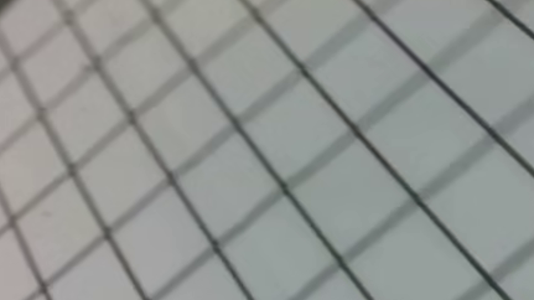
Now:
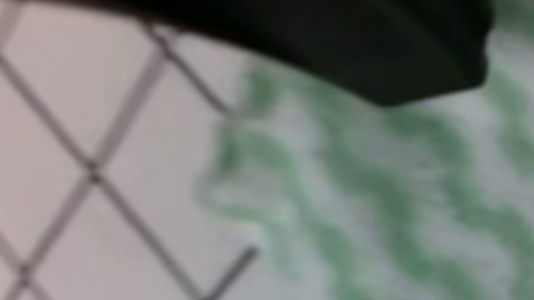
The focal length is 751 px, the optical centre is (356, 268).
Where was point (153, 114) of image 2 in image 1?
out of view
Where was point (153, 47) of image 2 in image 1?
out of view
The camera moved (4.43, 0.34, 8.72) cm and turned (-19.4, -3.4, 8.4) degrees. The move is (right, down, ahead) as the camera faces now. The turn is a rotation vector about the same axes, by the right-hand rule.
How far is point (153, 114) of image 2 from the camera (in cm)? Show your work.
In image 1: out of view, so can't triangulate
Estimated depth ≈ 19.7 cm
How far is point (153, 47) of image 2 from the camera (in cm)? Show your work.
In image 1: out of view, so can't triangulate
Estimated depth ≈ 19.5 cm
